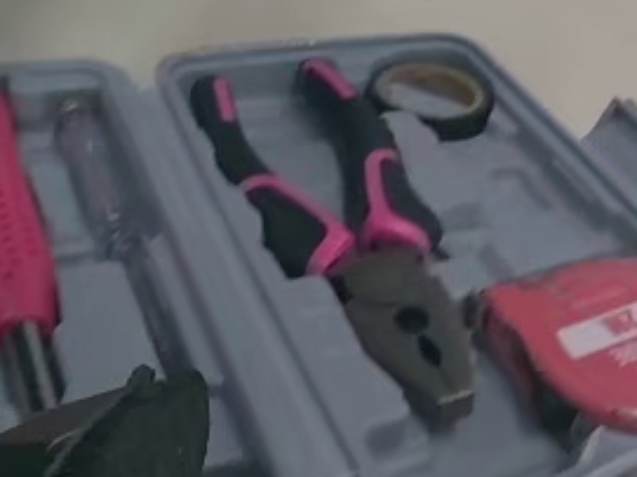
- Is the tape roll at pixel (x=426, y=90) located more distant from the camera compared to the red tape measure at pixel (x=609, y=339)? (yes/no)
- yes
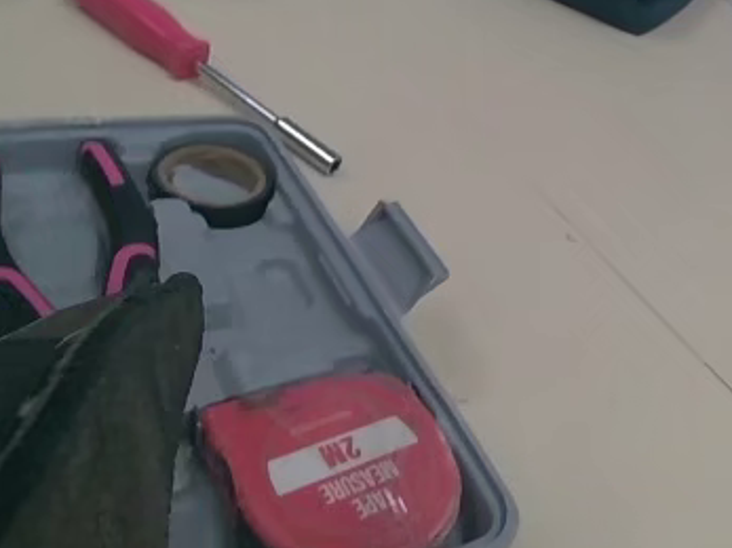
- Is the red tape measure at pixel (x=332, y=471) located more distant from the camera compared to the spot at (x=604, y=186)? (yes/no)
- no
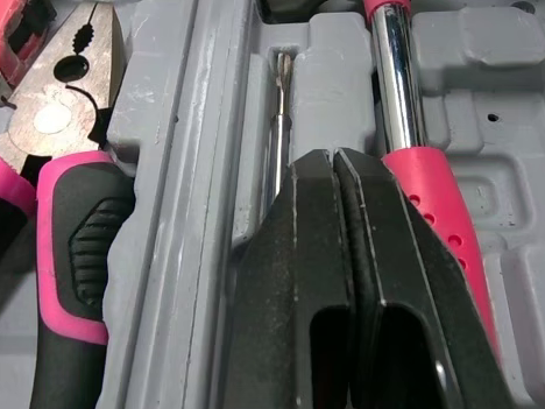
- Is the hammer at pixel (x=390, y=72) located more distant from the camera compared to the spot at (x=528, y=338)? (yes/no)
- yes
